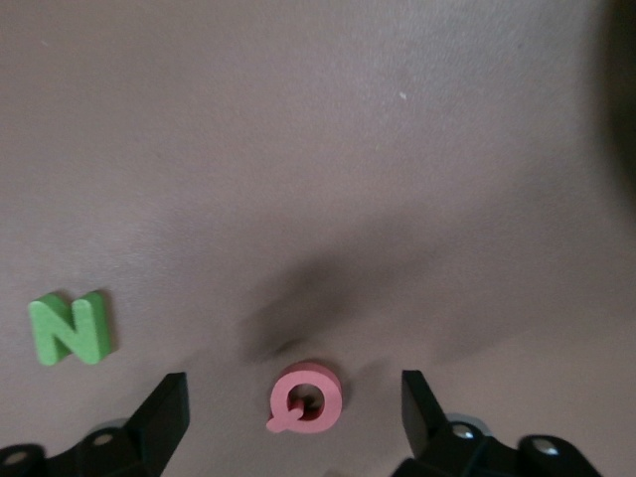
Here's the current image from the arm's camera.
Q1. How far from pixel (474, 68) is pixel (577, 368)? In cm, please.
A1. Straight line: 14.0 centimetres.

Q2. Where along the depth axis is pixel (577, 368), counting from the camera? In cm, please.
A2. About 17.3 centimetres from the camera.

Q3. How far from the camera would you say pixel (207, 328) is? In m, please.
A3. Approximately 0.178 metres.

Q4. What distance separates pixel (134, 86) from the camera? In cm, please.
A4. Roughly 15.9 centimetres from the viewpoint.

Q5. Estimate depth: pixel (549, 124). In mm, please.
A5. Somewhere near 154 millimetres.

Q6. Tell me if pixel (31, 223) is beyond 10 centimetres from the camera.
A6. yep

